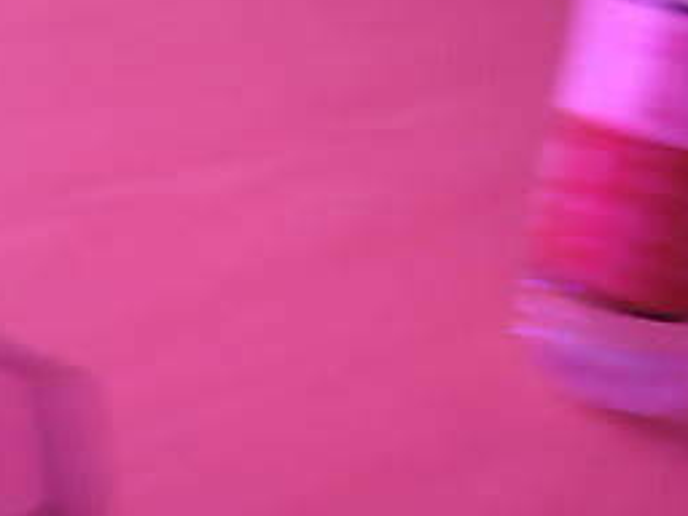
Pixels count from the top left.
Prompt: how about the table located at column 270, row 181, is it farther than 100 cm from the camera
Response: no

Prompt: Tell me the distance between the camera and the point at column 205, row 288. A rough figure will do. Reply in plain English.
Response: From the lens, the point at column 205, row 288 is about 43 cm away.

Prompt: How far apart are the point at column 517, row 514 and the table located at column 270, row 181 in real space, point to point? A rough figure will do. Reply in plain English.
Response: The 3D distance between the point at column 517, row 514 and the table located at column 270, row 181 comes to 21 cm.

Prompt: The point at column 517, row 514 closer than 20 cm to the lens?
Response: no

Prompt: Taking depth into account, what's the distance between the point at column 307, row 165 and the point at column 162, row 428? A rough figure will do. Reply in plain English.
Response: The point at column 307, row 165 and the point at column 162, row 428 are 19 cm apart.

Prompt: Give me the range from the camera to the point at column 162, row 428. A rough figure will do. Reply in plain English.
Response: Looking through the camera, the point at column 162, row 428 is about 36 cm away.

